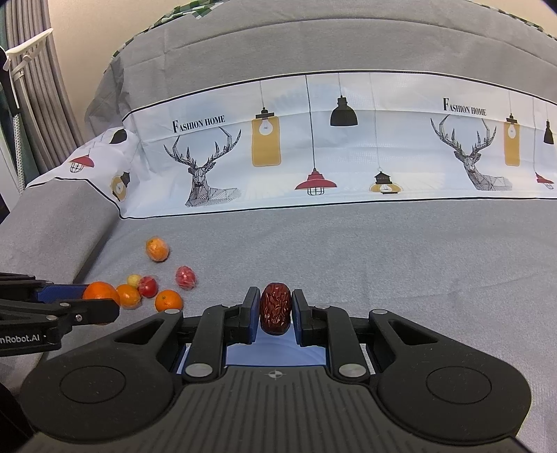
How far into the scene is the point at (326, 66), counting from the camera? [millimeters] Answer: about 456 millimeters
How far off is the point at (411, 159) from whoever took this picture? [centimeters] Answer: about 48.4 centimeters
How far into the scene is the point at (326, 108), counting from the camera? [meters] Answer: about 0.490 meters
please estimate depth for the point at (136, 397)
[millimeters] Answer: about 43 millimeters
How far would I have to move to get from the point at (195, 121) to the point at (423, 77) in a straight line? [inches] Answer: about 20.3 inches
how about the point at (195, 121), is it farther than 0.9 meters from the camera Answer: no
